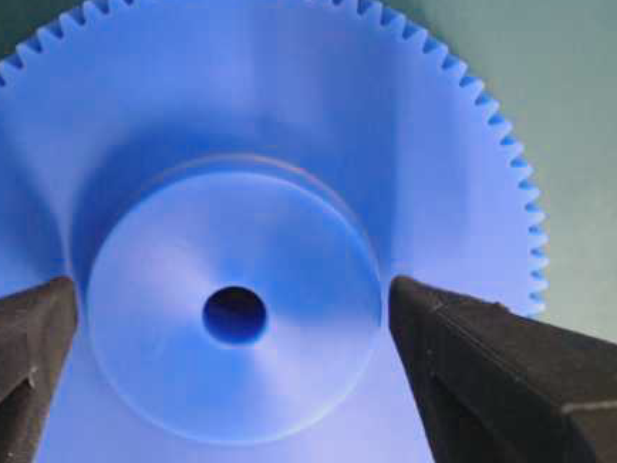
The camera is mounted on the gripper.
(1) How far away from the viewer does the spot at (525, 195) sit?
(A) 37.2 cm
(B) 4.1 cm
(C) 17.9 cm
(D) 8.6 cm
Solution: (C) 17.9 cm
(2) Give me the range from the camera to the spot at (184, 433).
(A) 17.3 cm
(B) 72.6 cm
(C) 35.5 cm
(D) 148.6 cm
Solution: (A) 17.3 cm
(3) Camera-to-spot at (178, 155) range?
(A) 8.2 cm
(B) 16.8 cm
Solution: (B) 16.8 cm
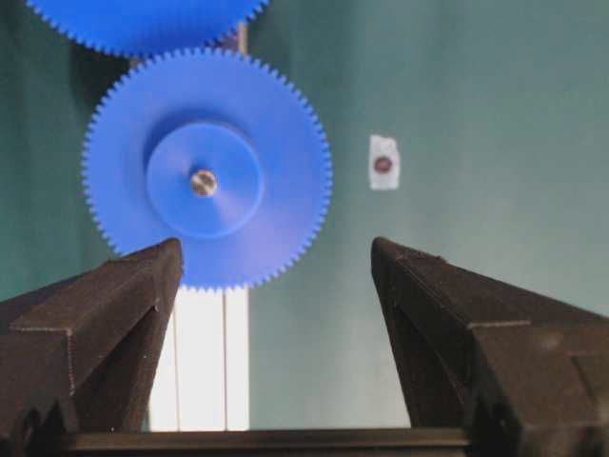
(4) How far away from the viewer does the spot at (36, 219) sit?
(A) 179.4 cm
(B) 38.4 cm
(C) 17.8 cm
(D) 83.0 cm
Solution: (B) 38.4 cm
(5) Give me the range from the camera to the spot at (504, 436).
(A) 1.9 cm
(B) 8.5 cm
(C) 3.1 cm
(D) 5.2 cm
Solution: (B) 8.5 cm
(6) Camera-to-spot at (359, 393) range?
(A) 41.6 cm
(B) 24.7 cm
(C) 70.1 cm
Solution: (A) 41.6 cm
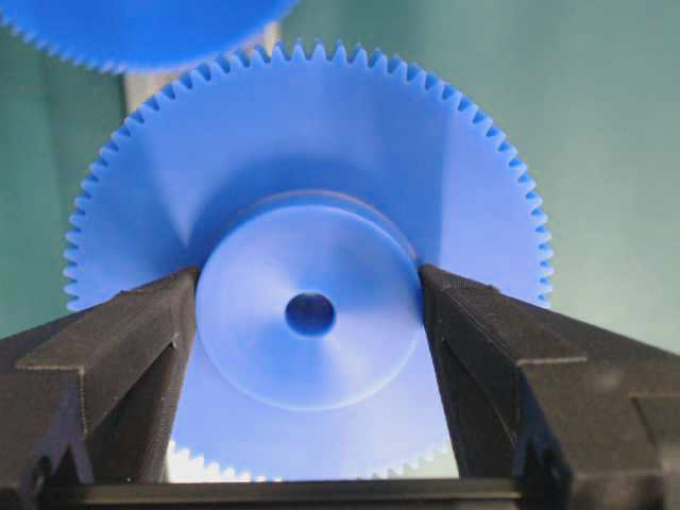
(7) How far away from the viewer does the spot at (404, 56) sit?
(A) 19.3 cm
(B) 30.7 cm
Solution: (B) 30.7 cm
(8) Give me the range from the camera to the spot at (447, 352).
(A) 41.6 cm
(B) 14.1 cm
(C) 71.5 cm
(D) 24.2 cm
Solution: (B) 14.1 cm
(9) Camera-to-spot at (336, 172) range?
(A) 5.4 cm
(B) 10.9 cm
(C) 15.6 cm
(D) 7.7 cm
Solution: (C) 15.6 cm
